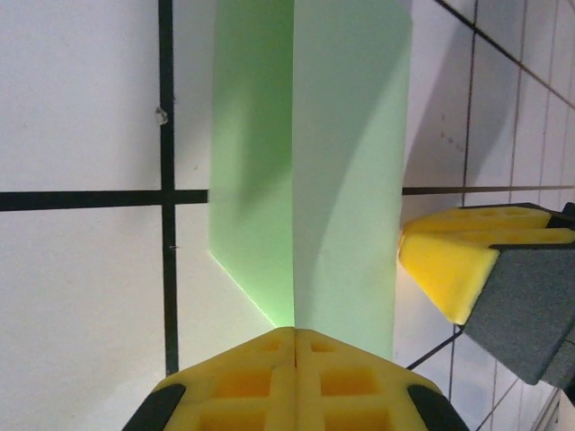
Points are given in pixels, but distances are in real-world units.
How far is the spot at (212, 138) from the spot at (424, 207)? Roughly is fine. About 0.14 m.
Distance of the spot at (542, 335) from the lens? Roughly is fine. 0.13 m from the camera.
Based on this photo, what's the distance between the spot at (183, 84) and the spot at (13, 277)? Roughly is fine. Approximately 0.06 m.
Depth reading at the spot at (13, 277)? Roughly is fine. That's 0.07 m.
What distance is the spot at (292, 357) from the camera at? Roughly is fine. Maybe 0.07 m.
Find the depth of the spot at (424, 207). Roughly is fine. Roughly 0.19 m.
